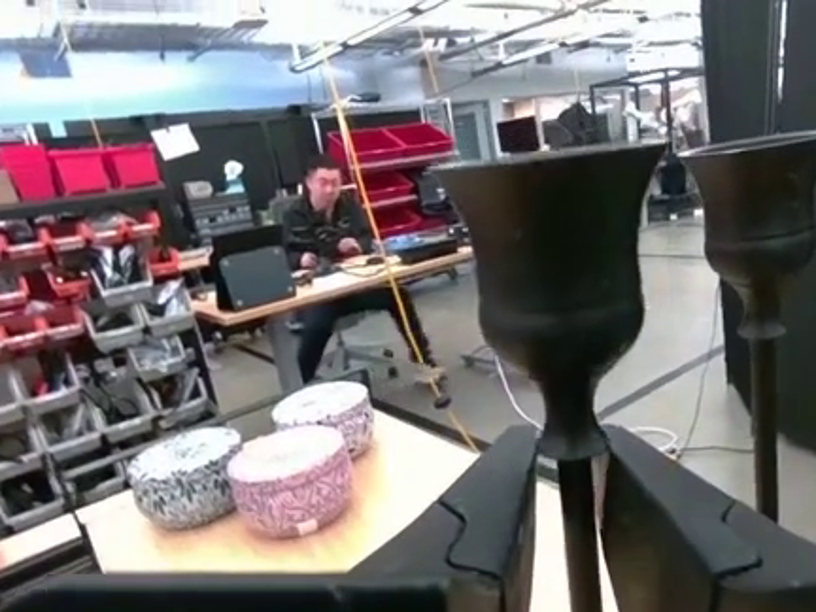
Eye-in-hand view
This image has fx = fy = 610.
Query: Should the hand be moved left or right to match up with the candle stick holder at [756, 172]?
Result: right
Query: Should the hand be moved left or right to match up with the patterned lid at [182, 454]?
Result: left
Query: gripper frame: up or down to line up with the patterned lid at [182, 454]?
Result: down
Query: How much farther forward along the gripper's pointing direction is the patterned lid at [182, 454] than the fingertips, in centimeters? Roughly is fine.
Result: 20
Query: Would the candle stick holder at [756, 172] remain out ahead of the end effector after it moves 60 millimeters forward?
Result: no
